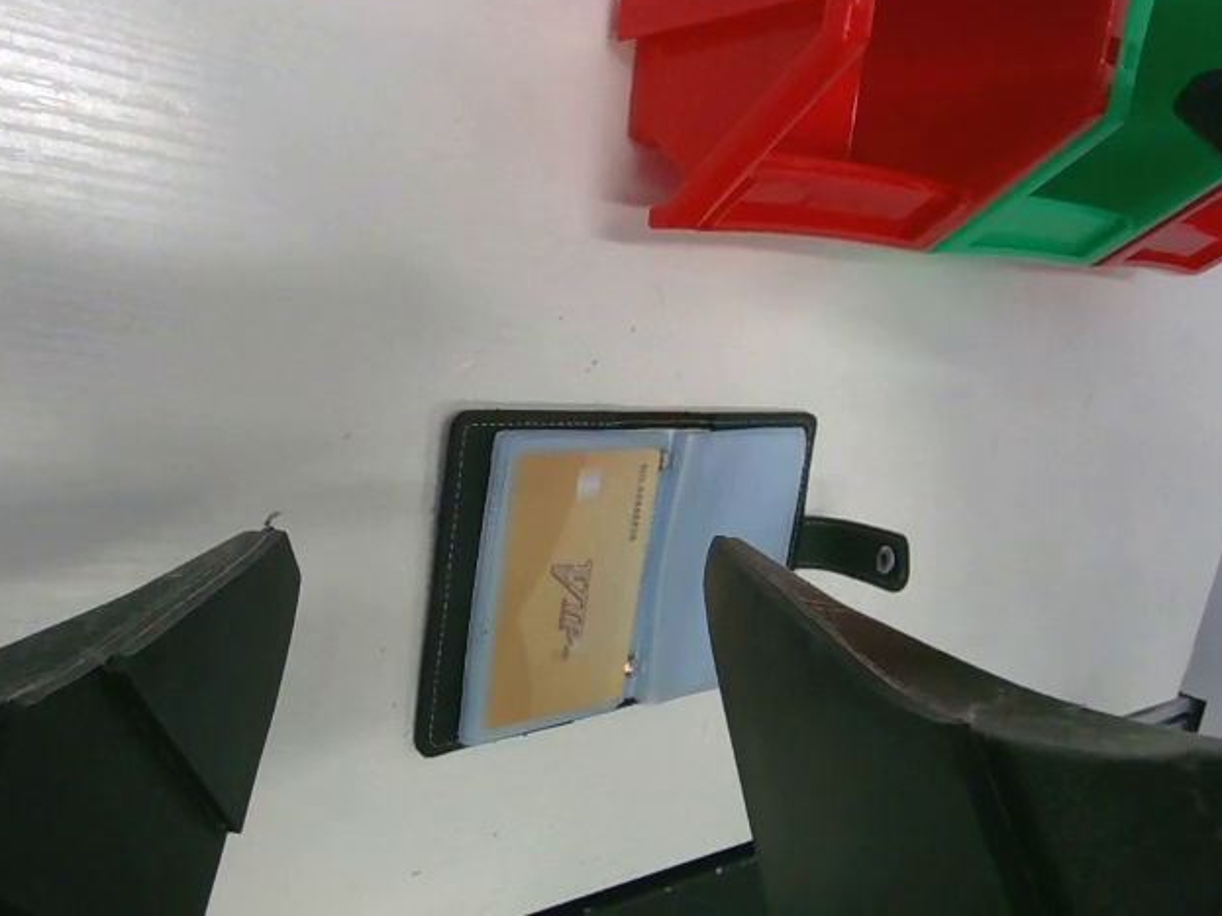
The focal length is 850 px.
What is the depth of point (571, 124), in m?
0.232
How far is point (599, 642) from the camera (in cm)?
27.4
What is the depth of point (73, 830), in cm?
7.9
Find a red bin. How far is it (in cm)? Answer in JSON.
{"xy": [856, 101], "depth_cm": 26.5}
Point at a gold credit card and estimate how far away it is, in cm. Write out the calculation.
Pixel: (583, 493)
Opposite edges: (557, 712), (587, 451)
Span in the image = sqrt((587 - 557)^2 + (712 - 451)^2) = 263 px
True span ≈ 8.5 cm
Depth = focal length * true span / span in the image = 850 * 8.5 / 263 = 27.5 cm
